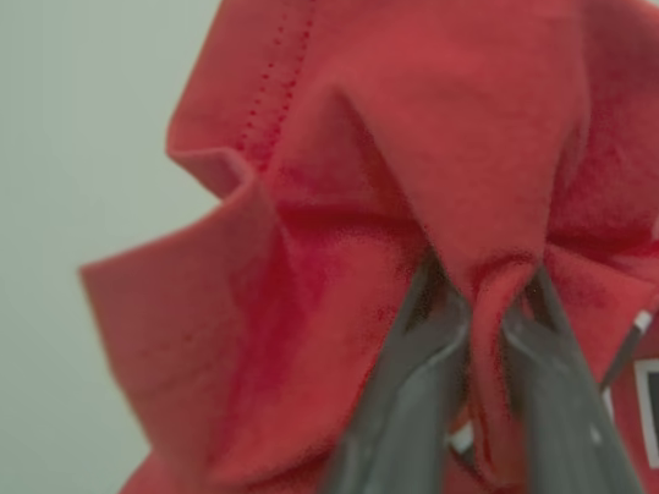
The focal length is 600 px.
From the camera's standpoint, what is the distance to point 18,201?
0.552m

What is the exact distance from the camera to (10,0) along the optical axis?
51.1cm

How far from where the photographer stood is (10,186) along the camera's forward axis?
0.548 m

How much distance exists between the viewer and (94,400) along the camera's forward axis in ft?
1.958

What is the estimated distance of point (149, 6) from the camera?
522mm

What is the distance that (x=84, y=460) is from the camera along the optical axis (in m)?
0.606

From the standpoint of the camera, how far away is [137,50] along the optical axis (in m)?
0.531

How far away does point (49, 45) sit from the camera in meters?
0.522

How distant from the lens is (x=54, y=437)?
1.968 feet
